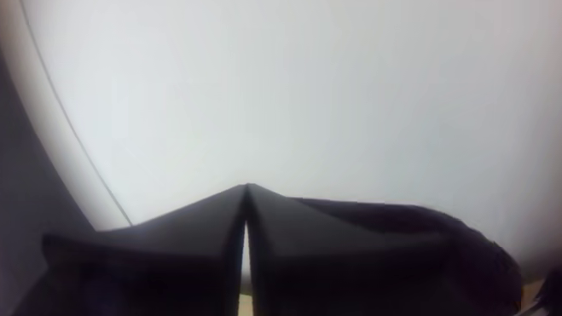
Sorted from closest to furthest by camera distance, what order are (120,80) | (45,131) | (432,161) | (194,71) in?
(432,161) → (194,71) → (120,80) → (45,131)

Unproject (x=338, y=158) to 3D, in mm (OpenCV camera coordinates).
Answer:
(101, 1, 504)

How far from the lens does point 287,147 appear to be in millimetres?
535

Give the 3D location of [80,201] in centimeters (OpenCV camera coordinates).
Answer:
(-103.7, 26.9, 127.4)

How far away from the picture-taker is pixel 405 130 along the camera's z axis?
43.0 centimetres

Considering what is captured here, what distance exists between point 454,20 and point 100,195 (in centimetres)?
128.9

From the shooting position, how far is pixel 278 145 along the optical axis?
541 mm

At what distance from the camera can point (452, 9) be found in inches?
12.07

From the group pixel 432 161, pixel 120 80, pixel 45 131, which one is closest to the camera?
pixel 432 161

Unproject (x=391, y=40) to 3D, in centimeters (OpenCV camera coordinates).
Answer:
(15.8, -15.8, 36.5)

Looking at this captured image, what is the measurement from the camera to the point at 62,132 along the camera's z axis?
943mm

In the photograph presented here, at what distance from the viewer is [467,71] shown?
1.125 feet

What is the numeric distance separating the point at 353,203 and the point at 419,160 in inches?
6.12

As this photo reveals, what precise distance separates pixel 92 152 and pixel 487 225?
1157 millimetres

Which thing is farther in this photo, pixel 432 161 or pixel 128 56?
pixel 128 56

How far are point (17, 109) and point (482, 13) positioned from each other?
6.230ft

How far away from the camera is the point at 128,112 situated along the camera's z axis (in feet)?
2.222

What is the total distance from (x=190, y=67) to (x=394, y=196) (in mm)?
451

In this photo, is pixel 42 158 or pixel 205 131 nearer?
pixel 205 131

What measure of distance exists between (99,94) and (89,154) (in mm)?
336

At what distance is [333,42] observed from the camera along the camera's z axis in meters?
0.399

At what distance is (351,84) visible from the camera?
425mm

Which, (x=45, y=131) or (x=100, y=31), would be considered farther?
(x=45, y=131)
